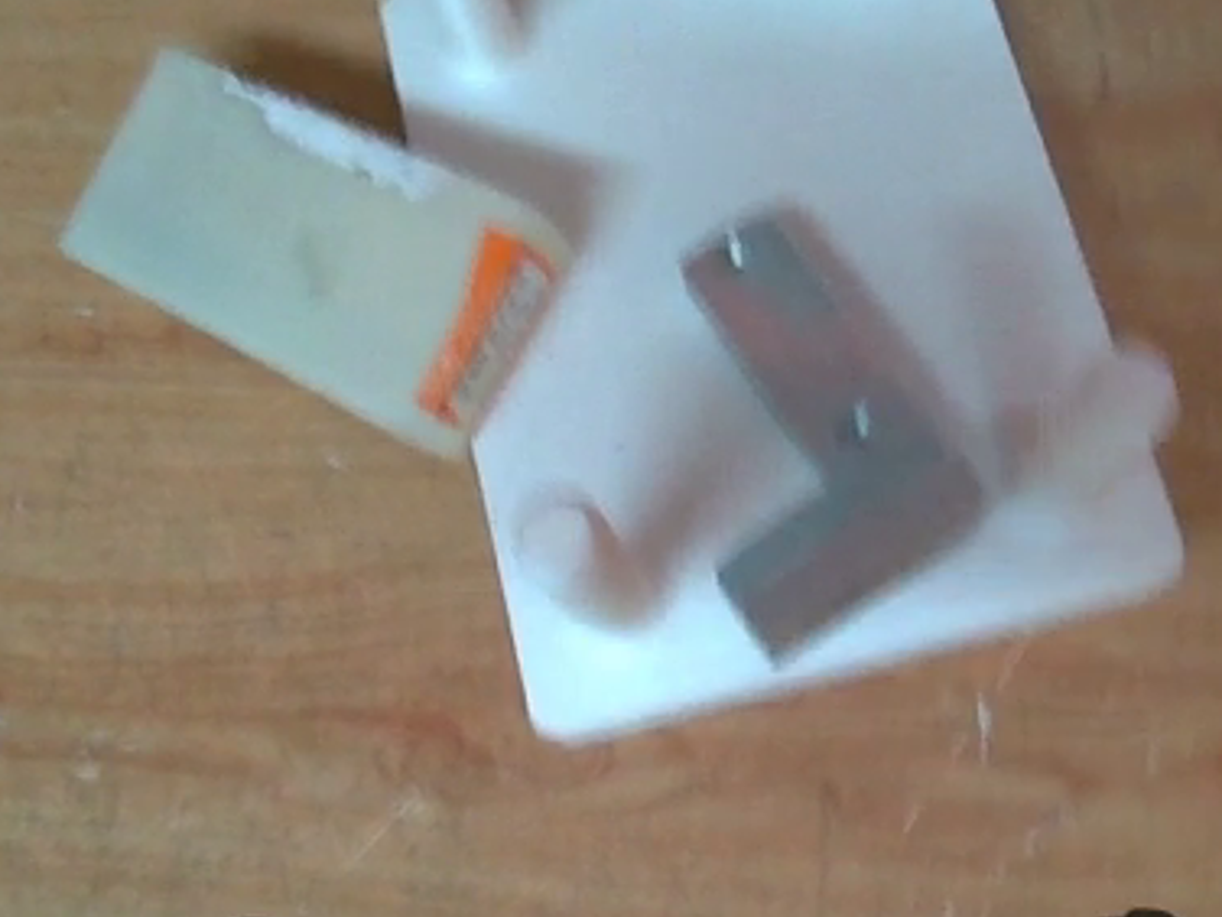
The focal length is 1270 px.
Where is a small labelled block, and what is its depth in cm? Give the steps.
Location: (320, 255)
Opposite edges: (253, 360), (374, 137)
Apparent size = sqrt((374 - 253)^2 + (360 - 137)^2) = 254 px
Physical size: about 4.7 cm
Distance from the camera = focal length * physical size / apparent size = 1270 * 4.7 / 254 = 23.5 cm
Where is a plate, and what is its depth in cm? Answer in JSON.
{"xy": [940, 190], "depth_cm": 24.1}
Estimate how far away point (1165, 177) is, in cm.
25.5
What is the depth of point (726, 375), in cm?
23.7
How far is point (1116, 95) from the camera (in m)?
0.259
